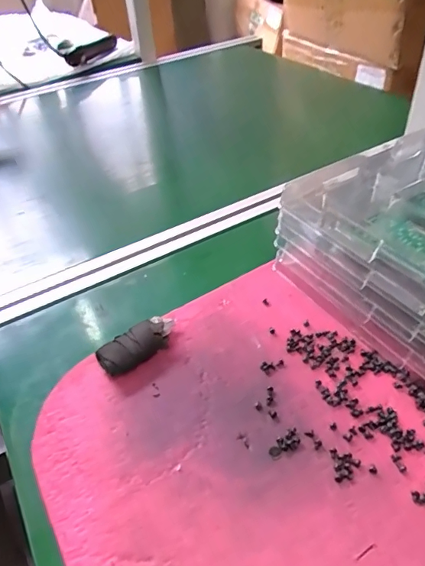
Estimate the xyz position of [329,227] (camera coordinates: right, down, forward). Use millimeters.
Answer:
(96, -46, 367)

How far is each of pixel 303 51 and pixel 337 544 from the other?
1.75 m

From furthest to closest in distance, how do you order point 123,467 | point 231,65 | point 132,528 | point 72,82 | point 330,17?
point 330,17 > point 231,65 > point 72,82 > point 123,467 > point 132,528

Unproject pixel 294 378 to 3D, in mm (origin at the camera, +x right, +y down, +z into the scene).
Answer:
(65, 75, 357)

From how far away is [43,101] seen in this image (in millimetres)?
983

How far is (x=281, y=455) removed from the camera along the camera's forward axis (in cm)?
31.2

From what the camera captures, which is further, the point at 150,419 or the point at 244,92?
the point at 244,92

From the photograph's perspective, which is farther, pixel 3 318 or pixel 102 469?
pixel 3 318

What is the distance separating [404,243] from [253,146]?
1186mm

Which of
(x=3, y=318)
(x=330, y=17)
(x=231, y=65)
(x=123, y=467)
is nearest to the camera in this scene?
(x=123, y=467)

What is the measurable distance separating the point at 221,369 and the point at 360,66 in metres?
1.34

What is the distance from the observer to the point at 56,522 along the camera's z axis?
0.29m

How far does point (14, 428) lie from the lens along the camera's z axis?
34.8 centimetres

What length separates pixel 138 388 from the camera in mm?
355

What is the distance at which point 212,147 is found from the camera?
4.757 ft

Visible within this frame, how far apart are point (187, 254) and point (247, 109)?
1.02m

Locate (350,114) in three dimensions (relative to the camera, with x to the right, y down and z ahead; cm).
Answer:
(44.0, -53.7, 140.9)

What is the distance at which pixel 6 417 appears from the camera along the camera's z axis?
1.163 feet

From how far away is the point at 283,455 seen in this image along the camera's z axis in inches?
12.30

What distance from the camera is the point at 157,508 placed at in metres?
0.29

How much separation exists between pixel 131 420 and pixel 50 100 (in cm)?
87.9

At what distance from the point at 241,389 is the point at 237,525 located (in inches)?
3.76

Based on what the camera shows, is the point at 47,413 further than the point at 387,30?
No
